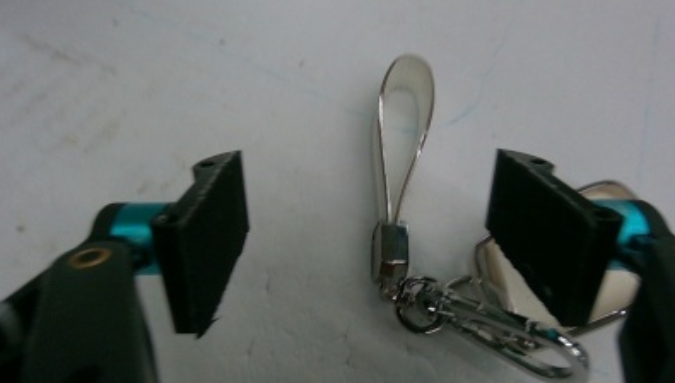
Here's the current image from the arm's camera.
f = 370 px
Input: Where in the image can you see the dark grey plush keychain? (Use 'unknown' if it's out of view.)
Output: unknown
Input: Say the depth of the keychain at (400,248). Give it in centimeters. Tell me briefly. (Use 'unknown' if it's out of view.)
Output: The keychain at (400,248) appears at a camera distance of 10.9 cm.
